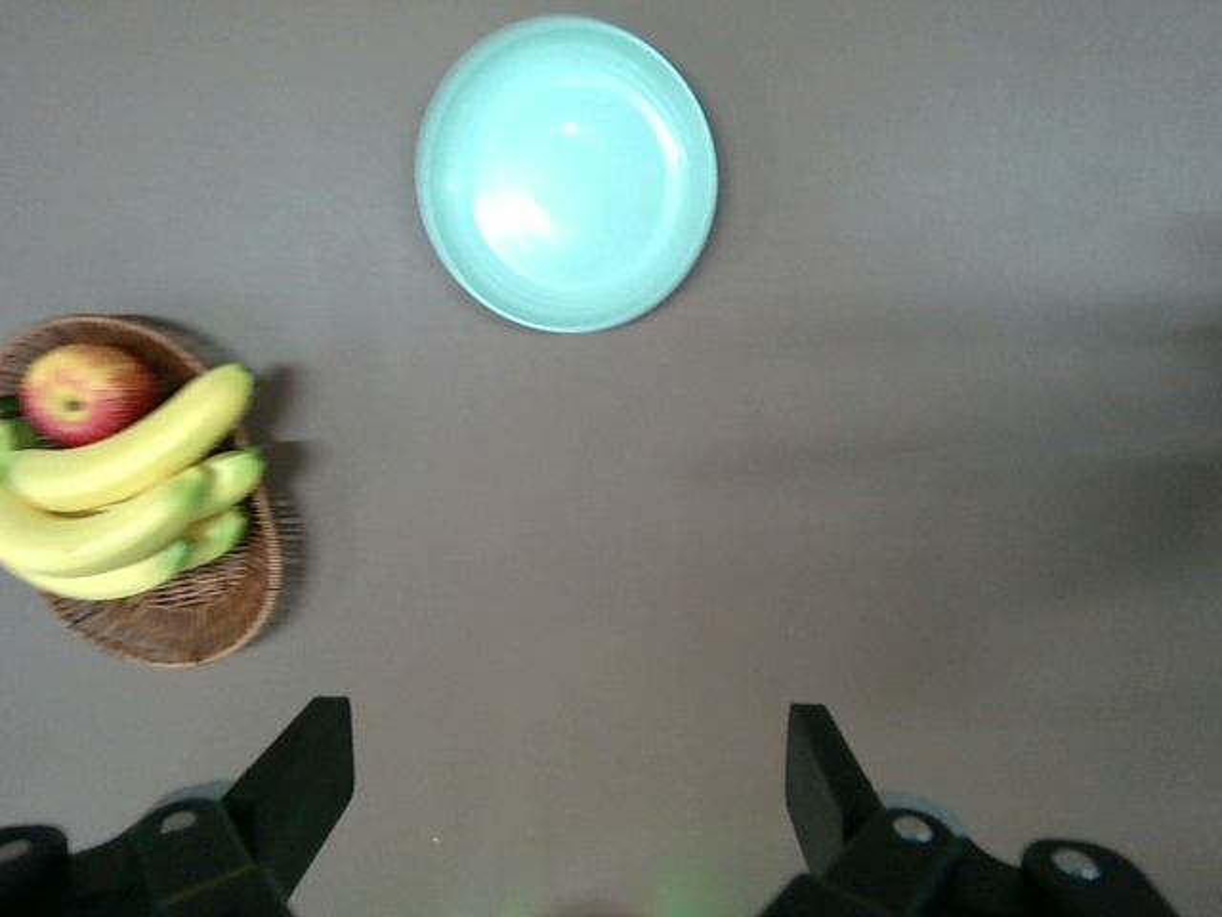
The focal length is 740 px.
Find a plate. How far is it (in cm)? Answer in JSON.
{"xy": [566, 157], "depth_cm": 50.8}
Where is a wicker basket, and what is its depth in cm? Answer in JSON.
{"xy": [210, 610], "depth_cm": 59.9}
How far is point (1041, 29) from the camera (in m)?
0.485
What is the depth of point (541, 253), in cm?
52.3
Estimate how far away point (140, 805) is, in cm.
66.8
